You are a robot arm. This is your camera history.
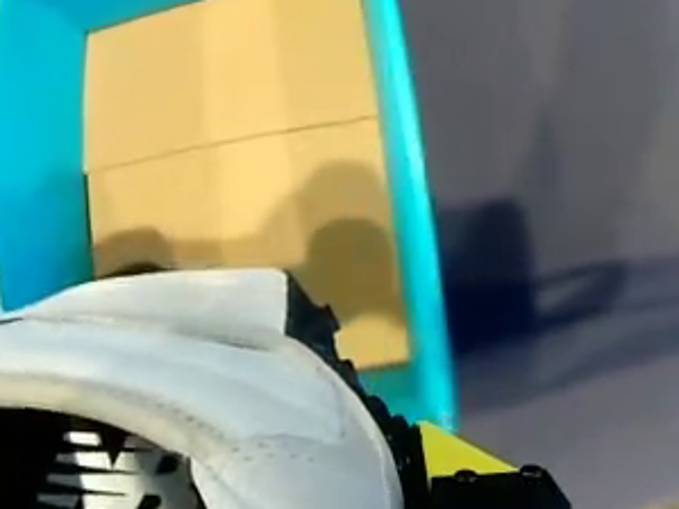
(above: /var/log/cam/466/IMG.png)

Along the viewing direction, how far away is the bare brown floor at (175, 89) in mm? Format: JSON {"estimate_mm": 398}
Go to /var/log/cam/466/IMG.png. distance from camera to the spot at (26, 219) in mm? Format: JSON {"estimate_mm": 314}
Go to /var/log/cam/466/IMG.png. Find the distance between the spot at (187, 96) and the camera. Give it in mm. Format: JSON {"estimate_mm": 398}
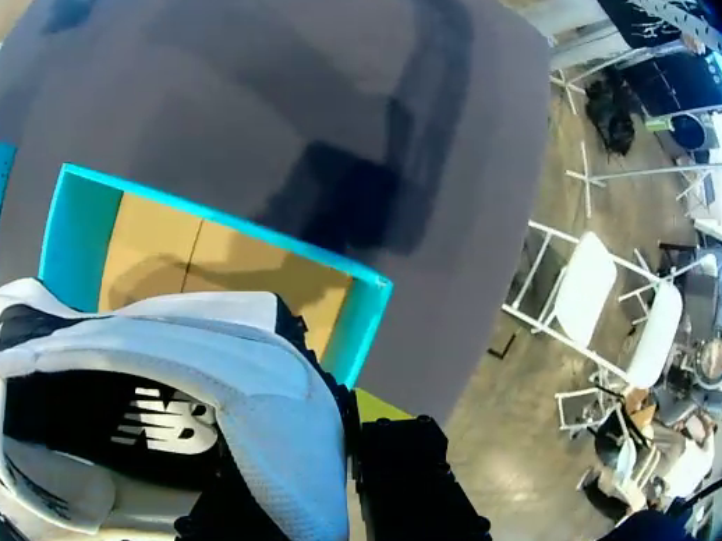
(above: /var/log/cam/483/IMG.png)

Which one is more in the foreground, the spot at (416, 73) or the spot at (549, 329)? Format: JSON {"estimate": "spot at (416, 73)"}
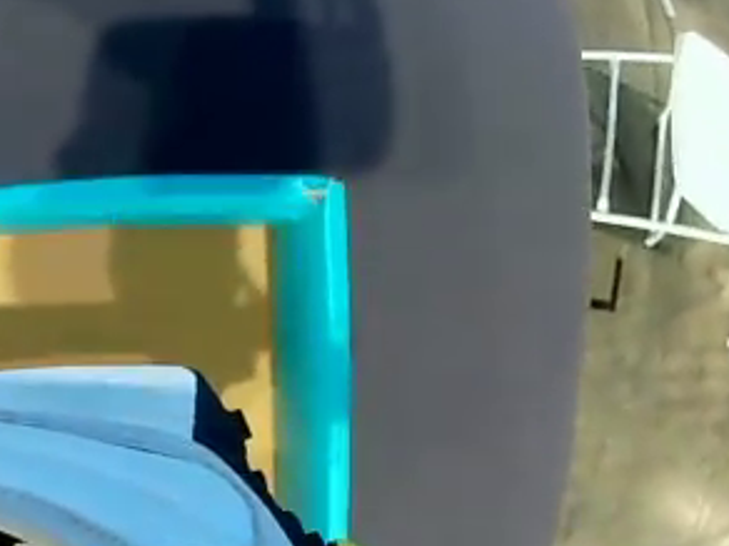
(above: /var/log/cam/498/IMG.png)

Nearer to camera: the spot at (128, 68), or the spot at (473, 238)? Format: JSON {"estimate": "spot at (128, 68)"}
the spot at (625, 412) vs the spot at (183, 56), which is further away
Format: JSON {"estimate": "spot at (625, 412)"}
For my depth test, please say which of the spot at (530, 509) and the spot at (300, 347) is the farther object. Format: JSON {"estimate": "spot at (530, 509)"}
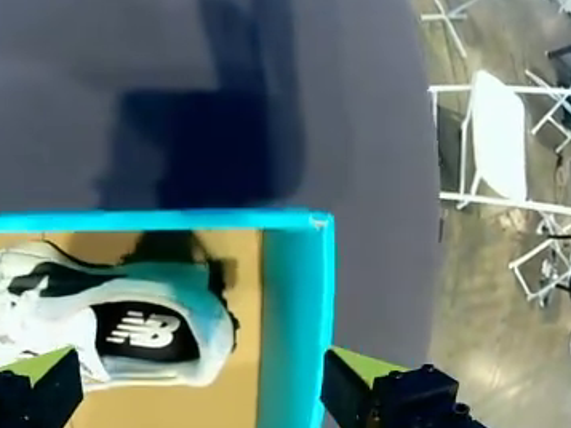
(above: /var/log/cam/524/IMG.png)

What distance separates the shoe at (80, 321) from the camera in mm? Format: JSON {"estimate_mm": 177}
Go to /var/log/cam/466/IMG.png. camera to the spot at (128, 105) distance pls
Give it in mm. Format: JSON {"estimate_mm": 400}
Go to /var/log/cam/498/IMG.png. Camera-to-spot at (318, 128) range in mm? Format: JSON {"estimate_mm": 319}
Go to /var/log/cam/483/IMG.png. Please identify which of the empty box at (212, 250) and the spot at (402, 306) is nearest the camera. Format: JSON {"estimate": "empty box at (212, 250)"}
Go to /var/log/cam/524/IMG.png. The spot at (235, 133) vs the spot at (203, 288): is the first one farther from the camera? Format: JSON {"estimate": true}
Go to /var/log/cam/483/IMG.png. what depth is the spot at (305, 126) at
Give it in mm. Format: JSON {"estimate_mm": 352}
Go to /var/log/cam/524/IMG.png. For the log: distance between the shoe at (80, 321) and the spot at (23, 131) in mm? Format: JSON {"estimate_mm": 211}
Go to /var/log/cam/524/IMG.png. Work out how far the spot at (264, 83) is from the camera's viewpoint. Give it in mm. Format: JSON {"estimate_mm": 329}
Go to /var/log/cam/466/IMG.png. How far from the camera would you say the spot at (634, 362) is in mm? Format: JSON {"estimate_mm": 398}
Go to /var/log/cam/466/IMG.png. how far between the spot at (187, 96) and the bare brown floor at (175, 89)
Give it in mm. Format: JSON {"estimate_mm": 14}
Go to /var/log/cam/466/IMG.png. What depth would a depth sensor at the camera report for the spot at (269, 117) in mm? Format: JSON {"estimate_mm": 395}
